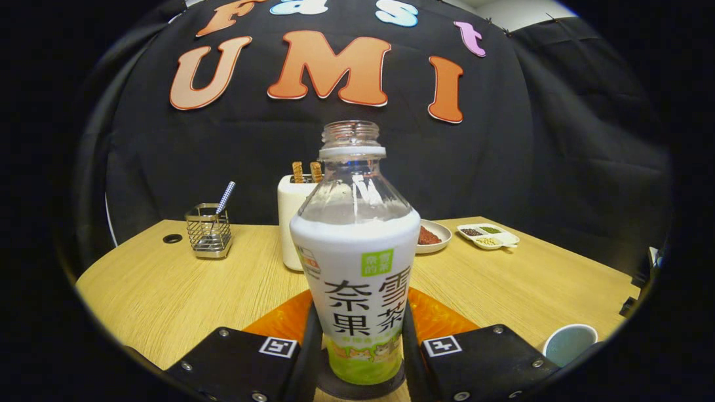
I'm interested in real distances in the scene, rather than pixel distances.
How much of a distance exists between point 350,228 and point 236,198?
0.58 metres

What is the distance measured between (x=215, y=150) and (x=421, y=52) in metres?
0.79

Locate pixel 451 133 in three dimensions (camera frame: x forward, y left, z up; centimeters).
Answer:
(69.0, -34.1, 28.2)

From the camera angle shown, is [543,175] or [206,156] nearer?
[206,156]

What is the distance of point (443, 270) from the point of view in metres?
0.33

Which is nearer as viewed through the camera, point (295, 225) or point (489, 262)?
point (295, 225)

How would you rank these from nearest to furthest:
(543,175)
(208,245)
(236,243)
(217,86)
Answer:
1. (208,245)
2. (236,243)
3. (217,86)
4. (543,175)

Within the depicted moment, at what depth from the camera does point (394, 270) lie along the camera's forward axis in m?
0.09

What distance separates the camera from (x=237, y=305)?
20.3cm

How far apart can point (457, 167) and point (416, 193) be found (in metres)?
0.21

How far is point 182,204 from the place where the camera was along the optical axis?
0.51 metres

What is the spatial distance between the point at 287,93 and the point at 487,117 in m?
0.79

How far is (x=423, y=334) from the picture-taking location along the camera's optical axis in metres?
0.08

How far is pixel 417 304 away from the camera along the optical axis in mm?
112

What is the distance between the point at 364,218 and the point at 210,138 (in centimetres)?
62.5

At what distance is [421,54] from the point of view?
580mm

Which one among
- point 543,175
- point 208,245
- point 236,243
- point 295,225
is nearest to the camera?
point 295,225

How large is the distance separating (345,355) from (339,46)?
2.552 feet

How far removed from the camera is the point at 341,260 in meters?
0.08

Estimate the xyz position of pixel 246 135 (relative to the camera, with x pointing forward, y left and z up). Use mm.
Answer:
(513, 307, 208)

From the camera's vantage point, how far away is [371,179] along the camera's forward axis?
0.09 meters

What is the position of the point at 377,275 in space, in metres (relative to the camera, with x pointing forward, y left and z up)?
(0.082, -0.008, -0.035)

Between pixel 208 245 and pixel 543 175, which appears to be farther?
pixel 543 175
